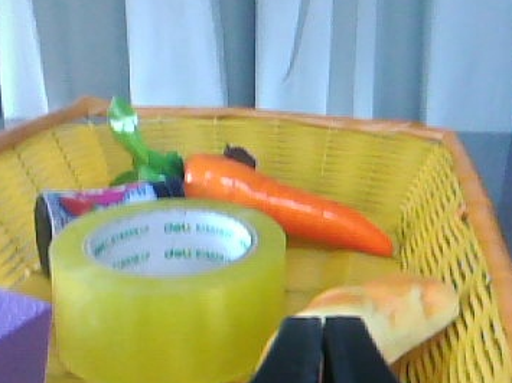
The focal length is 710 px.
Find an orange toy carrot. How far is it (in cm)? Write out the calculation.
Pixel: (215, 176)
Edge pixels: (185, 168), (391, 245)
Span in pixels = √((391 - 185)² + (245 - 168)²) = 220 px
Real span ≈ 13.7 cm
Depth = focal length · real span / span in pixels = 710 · 13.7 / 220 = 44.2 cm
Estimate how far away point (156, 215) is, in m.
0.380
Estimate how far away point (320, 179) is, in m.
0.525
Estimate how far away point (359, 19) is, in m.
0.731
